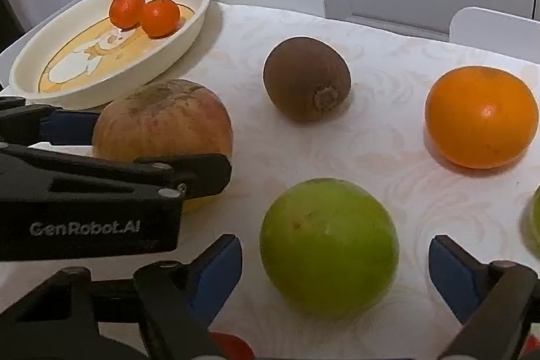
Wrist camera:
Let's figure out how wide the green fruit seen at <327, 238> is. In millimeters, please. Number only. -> 49
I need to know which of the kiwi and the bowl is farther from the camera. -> bowl
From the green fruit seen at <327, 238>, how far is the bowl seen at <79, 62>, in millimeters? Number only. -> 330
